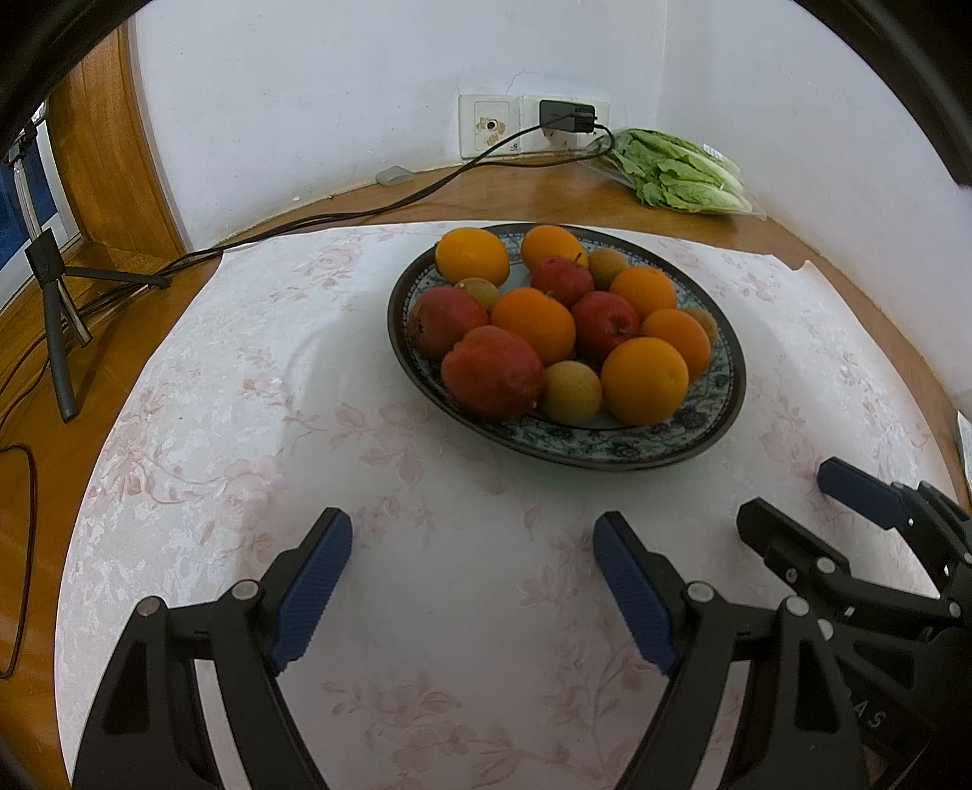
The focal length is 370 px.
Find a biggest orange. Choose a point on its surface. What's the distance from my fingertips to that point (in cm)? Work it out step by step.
Where the fingertips would meet: pixel (470, 511), depth ≈ 13.1 cm
Biggest orange: pixel (528, 313), depth ≈ 13.7 cm
Ahead = object depth - fingertip depth = 13.7 - 13.1 = 0.6 cm
Right of the fingertips ≈ 2.2 cm
Down from the fingertips ≈ -7.3 cm
Total distance = √(ahead² + right² + down²) = √(0.6² + 2.2² + (-7.3)²) = 7.6 cm
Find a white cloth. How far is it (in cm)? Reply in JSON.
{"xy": [471, 654], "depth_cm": 9.5}
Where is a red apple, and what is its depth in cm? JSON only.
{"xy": [605, 319], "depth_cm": 14.2}
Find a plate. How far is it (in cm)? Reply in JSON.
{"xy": [609, 445], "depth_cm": 12.8}
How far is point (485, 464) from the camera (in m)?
0.134
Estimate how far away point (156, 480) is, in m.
0.123
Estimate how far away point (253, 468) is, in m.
0.131
